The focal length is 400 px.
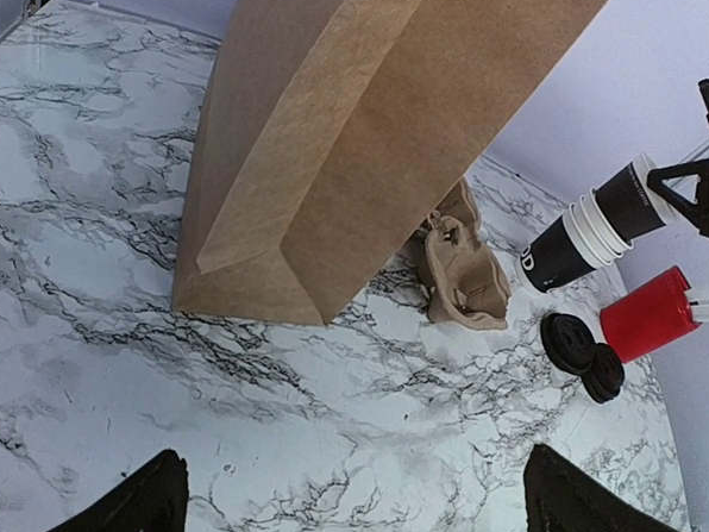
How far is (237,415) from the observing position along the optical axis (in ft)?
0.776

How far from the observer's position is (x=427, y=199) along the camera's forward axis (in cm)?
19.2

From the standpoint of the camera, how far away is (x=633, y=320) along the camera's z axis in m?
0.522

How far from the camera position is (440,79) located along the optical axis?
15.3 centimetres

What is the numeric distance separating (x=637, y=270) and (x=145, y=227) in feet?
3.167

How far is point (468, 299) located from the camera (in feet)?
1.311

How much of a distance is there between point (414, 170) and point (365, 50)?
6.2cm

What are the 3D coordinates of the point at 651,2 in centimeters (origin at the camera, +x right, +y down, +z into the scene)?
(45.9, -40.4, 40.9)

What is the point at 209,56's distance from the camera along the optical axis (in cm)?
41.0

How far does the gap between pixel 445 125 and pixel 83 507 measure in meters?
0.270

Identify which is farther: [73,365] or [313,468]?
[313,468]

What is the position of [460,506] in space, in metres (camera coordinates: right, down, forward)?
(0.087, 0.195, 0.279)

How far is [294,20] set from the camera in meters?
0.128

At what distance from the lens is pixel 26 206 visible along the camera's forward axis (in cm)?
22.0

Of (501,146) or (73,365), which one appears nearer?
(73,365)

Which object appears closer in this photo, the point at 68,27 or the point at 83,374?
the point at 83,374

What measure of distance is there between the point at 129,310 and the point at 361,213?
0.531ft
